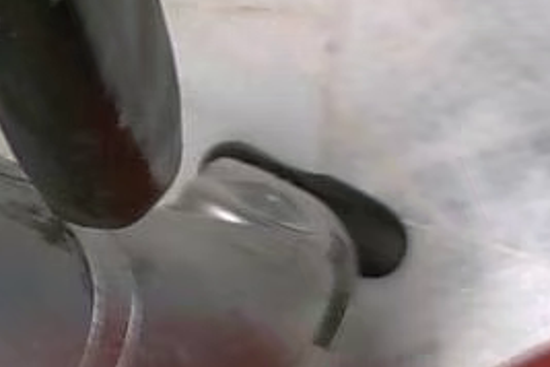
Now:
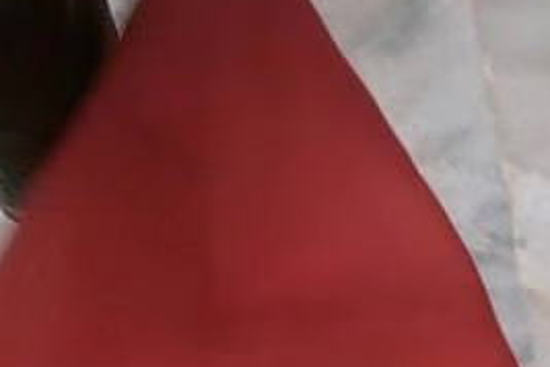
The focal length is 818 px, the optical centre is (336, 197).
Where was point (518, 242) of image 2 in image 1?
out of view
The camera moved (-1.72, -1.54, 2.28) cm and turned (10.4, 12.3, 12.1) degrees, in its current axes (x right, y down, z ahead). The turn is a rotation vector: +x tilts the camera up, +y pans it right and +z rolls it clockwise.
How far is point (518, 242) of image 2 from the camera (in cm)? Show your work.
Same point in image 1: out of view, so can't triangulate
Depth ≈ 70.8 cm
